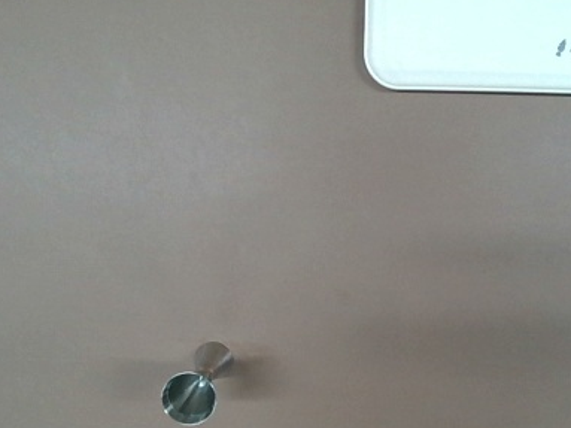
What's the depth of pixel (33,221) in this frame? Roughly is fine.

610mm.

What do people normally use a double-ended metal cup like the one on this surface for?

It is normally used for measuring out liquids, such as spirits for cocktails.

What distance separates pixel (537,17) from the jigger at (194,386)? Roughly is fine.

478mm.

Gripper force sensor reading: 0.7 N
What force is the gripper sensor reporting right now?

0.7 N

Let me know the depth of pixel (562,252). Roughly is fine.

572mm.

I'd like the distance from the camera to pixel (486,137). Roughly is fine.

573mm.

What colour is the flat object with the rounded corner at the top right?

White

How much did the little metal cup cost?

The photo can't tell me that.

